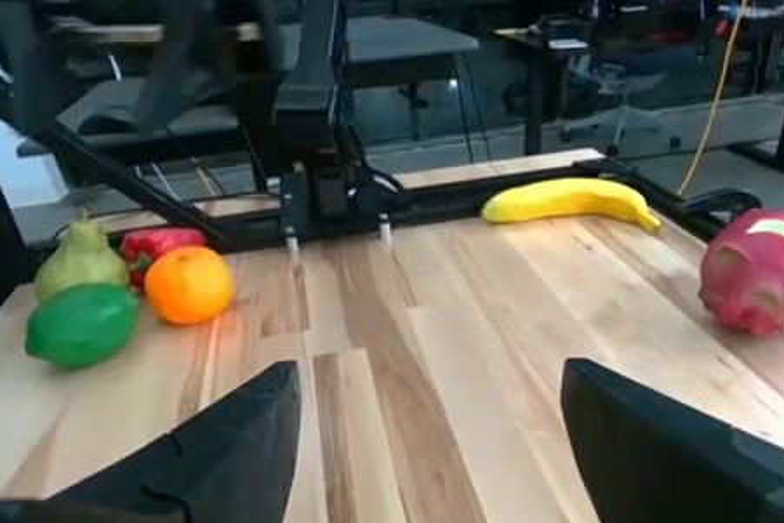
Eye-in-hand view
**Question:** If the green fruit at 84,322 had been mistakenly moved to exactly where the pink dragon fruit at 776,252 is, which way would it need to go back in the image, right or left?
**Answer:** Left

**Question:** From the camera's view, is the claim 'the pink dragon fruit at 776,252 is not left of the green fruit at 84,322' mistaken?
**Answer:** No

